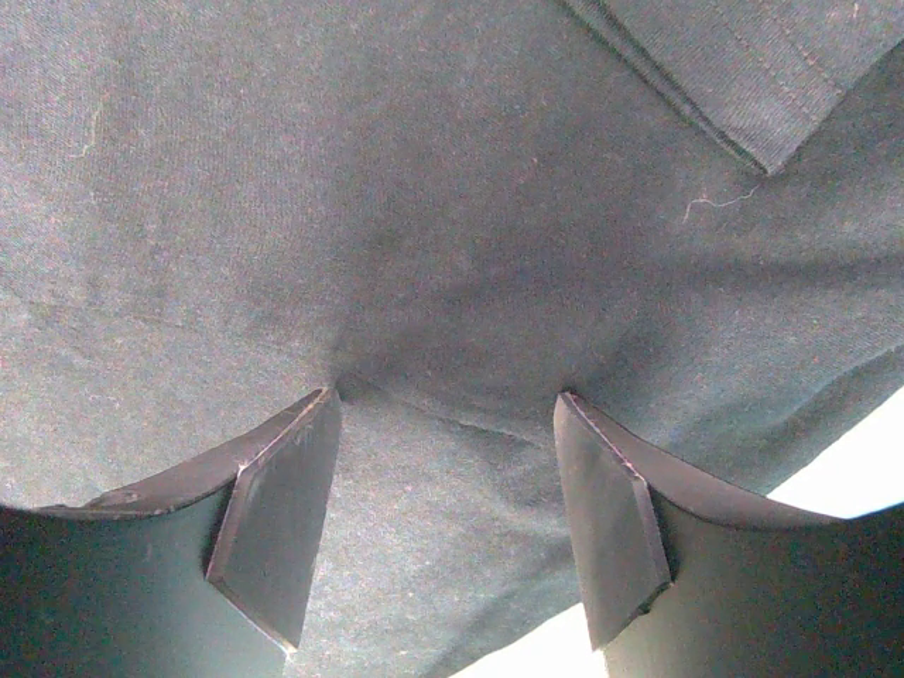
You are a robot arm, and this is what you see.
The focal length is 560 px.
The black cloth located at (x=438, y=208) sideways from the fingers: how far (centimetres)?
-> 0.1 cm left
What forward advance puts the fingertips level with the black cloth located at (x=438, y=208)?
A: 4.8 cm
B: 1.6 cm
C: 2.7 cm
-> C
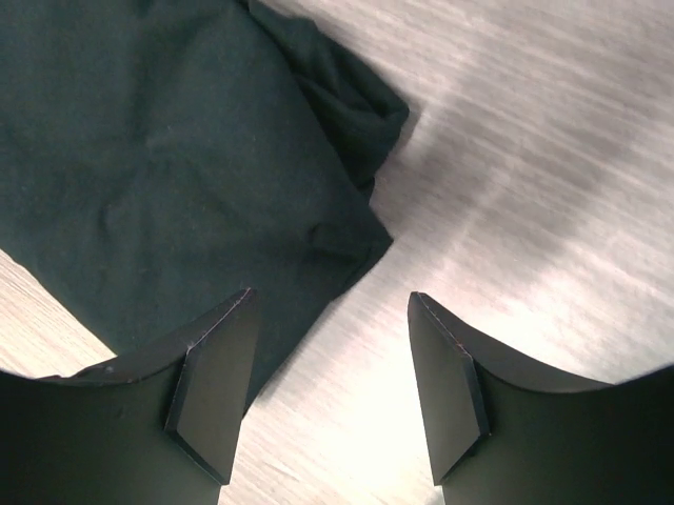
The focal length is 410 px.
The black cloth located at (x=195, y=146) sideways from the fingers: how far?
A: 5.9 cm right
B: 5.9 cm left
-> B
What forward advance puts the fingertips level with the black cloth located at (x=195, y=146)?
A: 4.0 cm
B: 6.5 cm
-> B
